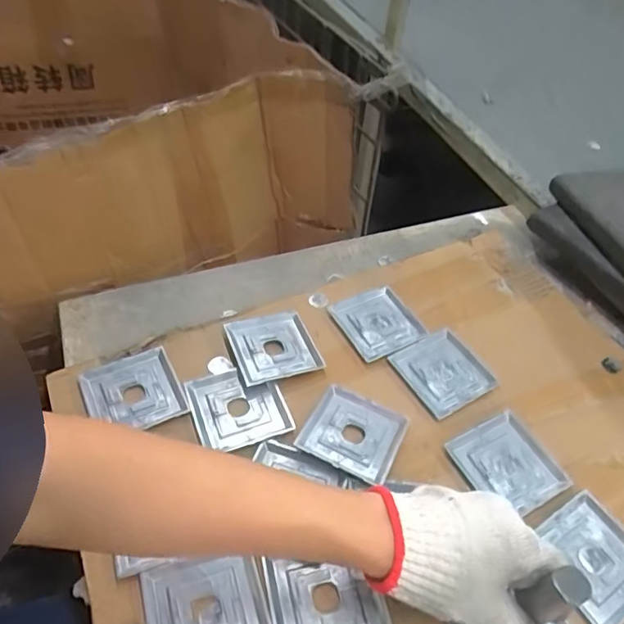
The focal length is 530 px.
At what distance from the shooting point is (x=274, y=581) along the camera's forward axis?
1.417 ft

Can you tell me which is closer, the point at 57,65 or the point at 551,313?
the point at 551,313

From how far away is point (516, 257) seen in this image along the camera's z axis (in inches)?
27.92

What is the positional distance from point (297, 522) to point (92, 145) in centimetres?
51.1

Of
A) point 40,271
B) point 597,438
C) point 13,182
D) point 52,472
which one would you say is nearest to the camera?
point 52,472

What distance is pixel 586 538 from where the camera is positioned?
471mm

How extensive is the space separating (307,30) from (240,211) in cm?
28.9

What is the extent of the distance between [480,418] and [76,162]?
0.553 meters

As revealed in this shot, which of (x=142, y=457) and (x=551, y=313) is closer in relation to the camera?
(x=142, y=457)

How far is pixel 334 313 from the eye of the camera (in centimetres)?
62.4

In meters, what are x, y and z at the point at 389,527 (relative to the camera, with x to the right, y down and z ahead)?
(0.051, 0.143, 0.349)

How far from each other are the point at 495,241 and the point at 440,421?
12.14 inches

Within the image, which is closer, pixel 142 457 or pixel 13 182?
pixel 142 457

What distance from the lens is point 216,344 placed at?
61.2 cm

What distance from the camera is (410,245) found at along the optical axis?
72.0 cm

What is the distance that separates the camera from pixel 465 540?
352mm

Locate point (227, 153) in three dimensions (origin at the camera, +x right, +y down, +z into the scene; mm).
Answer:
(-120, -224, 742)

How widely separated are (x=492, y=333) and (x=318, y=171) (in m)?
0.367

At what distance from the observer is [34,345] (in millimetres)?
697

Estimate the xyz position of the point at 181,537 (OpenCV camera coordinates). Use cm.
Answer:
(-7.7, 13.3, 31.1)

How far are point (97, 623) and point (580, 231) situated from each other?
656 mm

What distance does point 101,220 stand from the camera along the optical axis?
70.7 cm

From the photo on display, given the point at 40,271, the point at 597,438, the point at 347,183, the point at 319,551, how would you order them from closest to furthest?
the point at 319,551 < the point at 597,438 < the point at 40,271 < the point at 347,183
